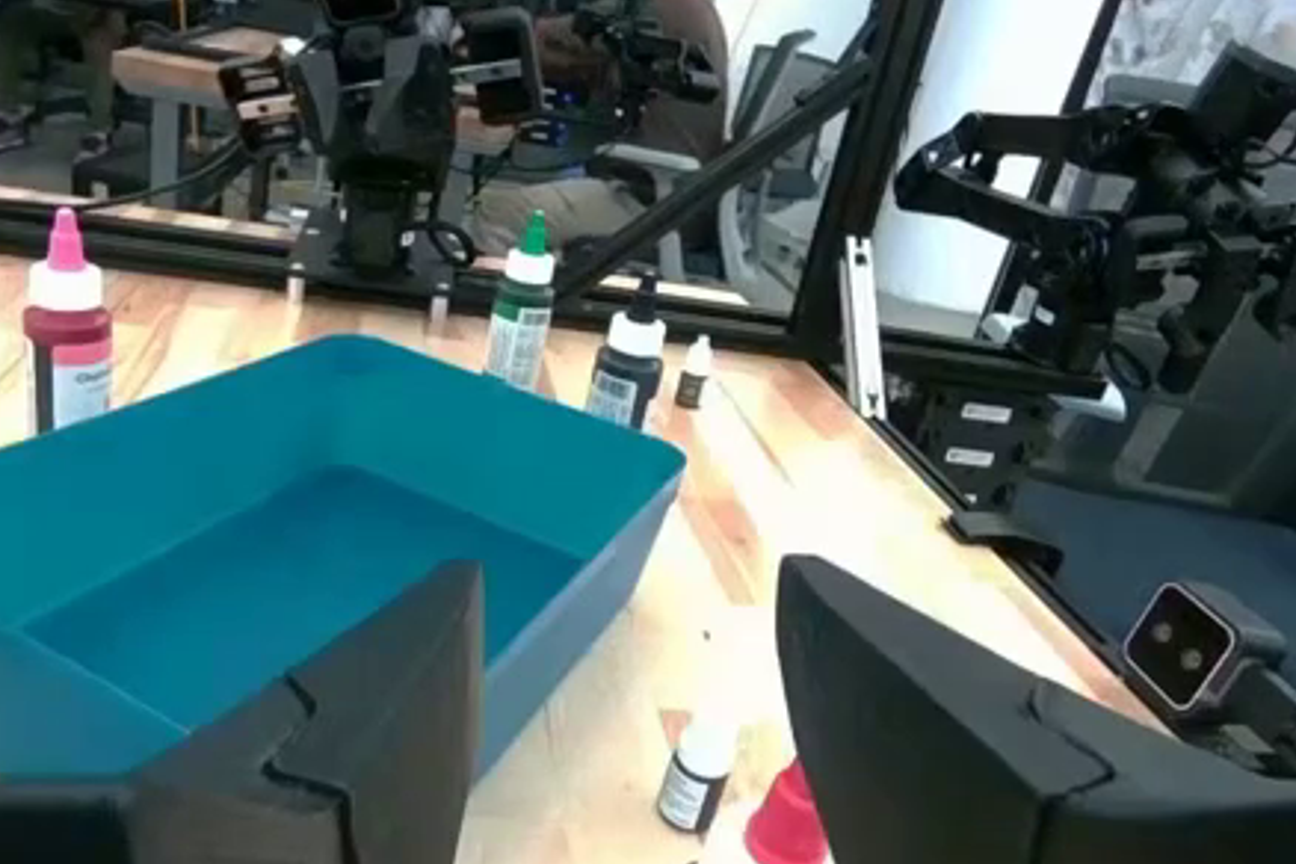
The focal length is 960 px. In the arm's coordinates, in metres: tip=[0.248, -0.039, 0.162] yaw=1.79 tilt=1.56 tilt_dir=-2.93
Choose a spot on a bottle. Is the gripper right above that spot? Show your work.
Bottle: at (66, 321)
Spot straight below the gripper: below the picture
Offset right in the picture ≈ -0.186 m
Offset up in the picture ≈ 0.259 m
Picture right, in the arm's axes = (cos(yaw), sin(yaw)) = (cos(1.79), sin(1.79)) = (-0.217, 0.976)
Picture up, in the arm's axes = (-sin(yaw), cos(yaw)) = (-0.976, -0.217)
Move = offset right × picture right + offset up × picture up = -0.186 × (-0.217, 0.976) + 0.259 × (-0.976, -0.217) = (-0.212, -0.238) m
Goal = tip + move = (0.248, -0.039) + (-0.212, -0.238) = (0.036, -0.277) m
Length of the move = √((-0.212)² + (-0.238)²) = 0.319 m
Lined up (within 0.02 m)? 0.319 ≥ 0.02, so no
